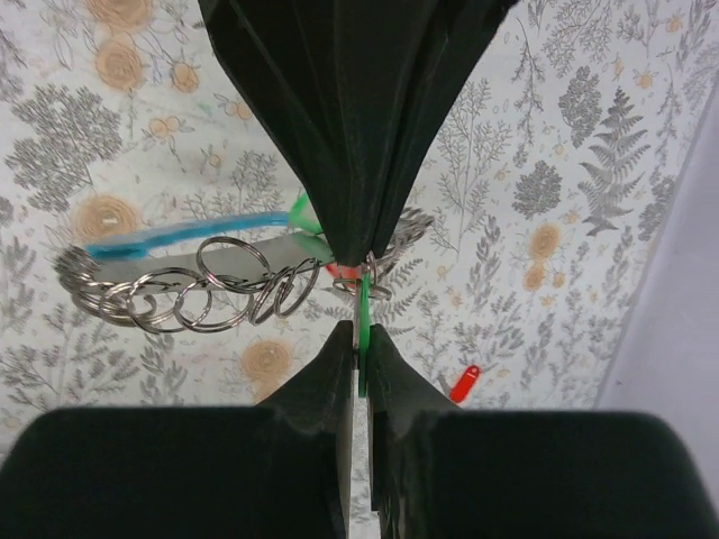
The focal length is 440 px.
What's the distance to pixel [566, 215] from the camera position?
47.4 centimeters
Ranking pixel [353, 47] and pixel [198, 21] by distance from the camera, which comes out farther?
Pixel [198, 21]
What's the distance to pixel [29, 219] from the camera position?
29.3 centimeters
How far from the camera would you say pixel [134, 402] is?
36.4 centimeters
